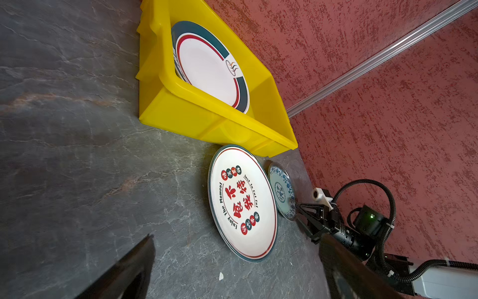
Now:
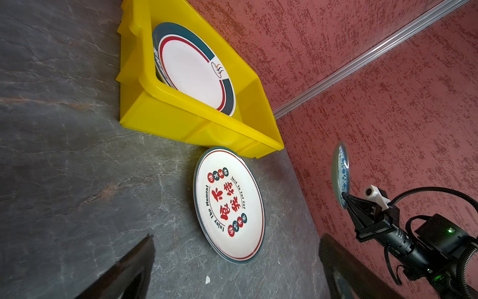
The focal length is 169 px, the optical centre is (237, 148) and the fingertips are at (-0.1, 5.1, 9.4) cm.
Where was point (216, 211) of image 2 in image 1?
[229, 209]
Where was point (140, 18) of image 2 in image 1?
[159, 17]
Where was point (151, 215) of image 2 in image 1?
[168, 209]
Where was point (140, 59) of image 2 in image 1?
[160, 57]
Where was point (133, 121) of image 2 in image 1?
[151, 118]
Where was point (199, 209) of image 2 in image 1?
[213, 206]
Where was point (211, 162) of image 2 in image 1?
[224, 159]
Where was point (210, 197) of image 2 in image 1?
[223, 195]
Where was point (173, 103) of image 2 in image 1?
[191, 100]
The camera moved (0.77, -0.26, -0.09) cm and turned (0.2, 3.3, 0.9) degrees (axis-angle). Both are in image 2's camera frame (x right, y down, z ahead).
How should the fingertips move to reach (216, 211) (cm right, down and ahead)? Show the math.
Same point in image 1: (229, 209)
Lens distortion: small
With the camera's turn undone = (229, 209) rotated by (-0.2, -3.3, -0.9) degrees = (220, 210)
Disparity in x = 220 − 216 = 4 px, too small to triangulate
Estimated depth ≈ 29.0 cm
Right of the camera ≈ -3.6 cm
Down from the camera ≈ 10.2 cm
From the fingertips = (right, down, depth) − fingertips = (-3.6, 10.2, 29.0) − (-0.1, 5.1, 9.4) = (-3.5, 5.1, 19.6) cm
Between the fingers? no
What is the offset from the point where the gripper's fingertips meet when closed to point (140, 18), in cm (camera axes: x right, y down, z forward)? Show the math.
Same point in image 1: (159, 17)
Lens distortion: small
With the camera's turn undone = (159, 17) rotated by (-0.2, -3.3, -0.9) degrees = (145, 15)
Disparity in x = 145 − 140 = 5 px, too small to triangulate
Estimated depth ≈ 19.2 cm
Right of the camera ≈ -11.1 cm
Down from the camera ≈ -13.9 cm
From the fingertips = (right, down, depth) − fingertips = (-11.1, -13.9, 19.2) − (-0.1, 5.1, 9.4) = (-11.0, -19.0, 9.8) cm
Between the fingers? no
